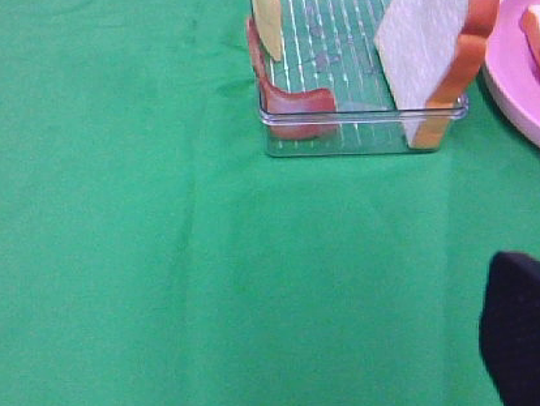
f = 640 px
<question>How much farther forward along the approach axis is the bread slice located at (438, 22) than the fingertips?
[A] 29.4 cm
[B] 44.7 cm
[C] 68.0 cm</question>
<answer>A</answer>
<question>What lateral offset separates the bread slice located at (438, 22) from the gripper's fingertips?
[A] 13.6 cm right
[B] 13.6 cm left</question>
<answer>A</answer>
